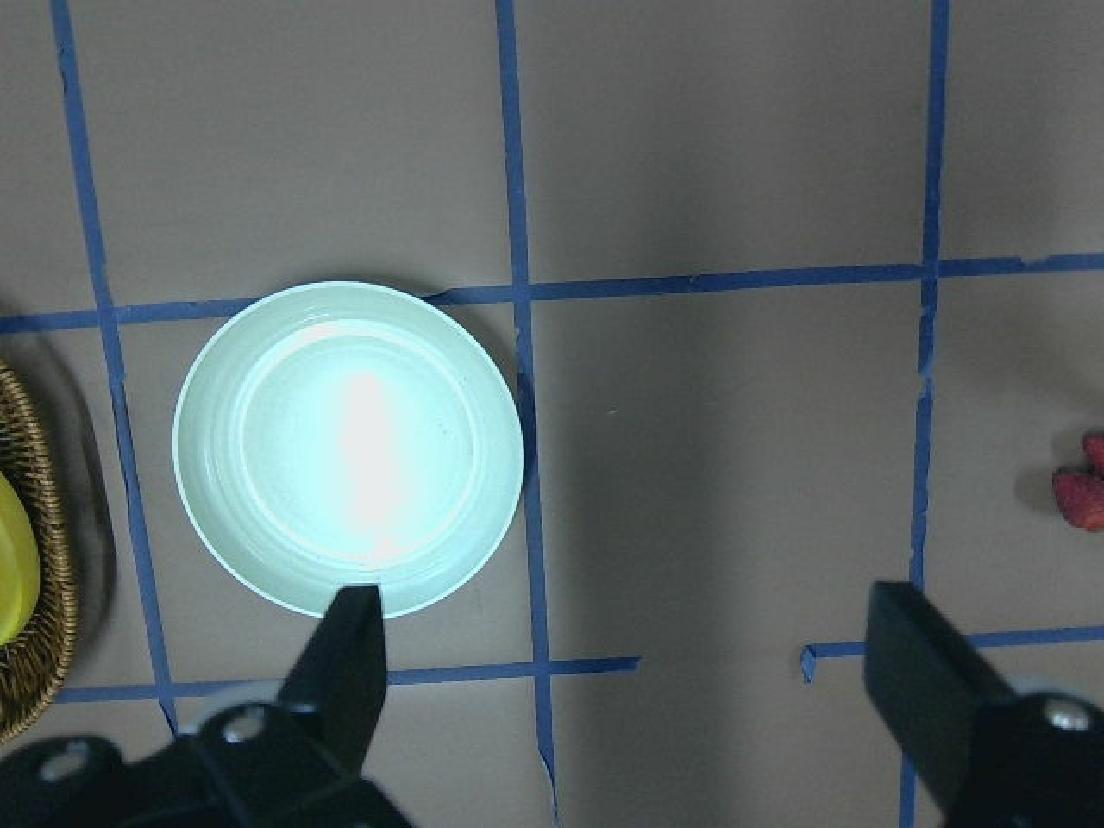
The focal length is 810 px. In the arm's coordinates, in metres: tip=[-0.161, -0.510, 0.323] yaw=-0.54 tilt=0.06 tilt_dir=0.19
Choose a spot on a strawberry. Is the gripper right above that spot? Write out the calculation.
Strawberry: at (1078, 492)
Spot straight below the gripper: (572, 386)
Error right in the picture: about 0.301 m
Error up in the picture: about -0.069 m
Picture right, in the arm's axes = (cos(yaw), sin(yaw)) = (cos(-0.54), sin(-0.54)) = (0.858, -0.514)
Picture up, in the arm's axes = (-sin(yaw), cos(yaw)) = (0.514, 0.858)
Move = error right * picture right + error up * picture up = 0.301 * (0.858, -0.514) + (-0.069) * (0.514, 0.858) = (0.223, -0.214) m
Goal = tip + move = (-0.161, -0.510) + (0.223, -0.214) = (0.062, -0.724) m
Length of the move = sqrt(0.223^2 + (-0.214)^2) = 0.309 m
Lined up (within 0.02 m)? 0.309 >= 0.02, so no
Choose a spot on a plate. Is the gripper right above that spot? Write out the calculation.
Plate: at (347, 432)
Spot straight below the gripper: (572, 386)
Error right in the picture: about -0.132 m
Error up in the picture: about -0.022 m
Picture right, in the arm's axes = (cos(yaw), sin(yaw)) = (cos(-0.54), sin(-0.54)) = (0.858, -0.514)
Picture up, in the arm's axes = (-sin(yaw), cos(yaw)) = (0.514, 0.858)
Move = error right * picture right + error up * picture up = -0.132 * (0.858, -0.514) + (-0.022) * (0.514, 0.858) = (-0.125, 0.049) m
Goal = tip + move = (-0.161, -0.510) + (-0.125, 0.049) = (-0.286, -0.461) m
Length of the move = sqrt((-0.125)^2 + 0.049^2) = 0.134 m
Lined up (within 0.02 m)? 0.134 >= 0.02, so no
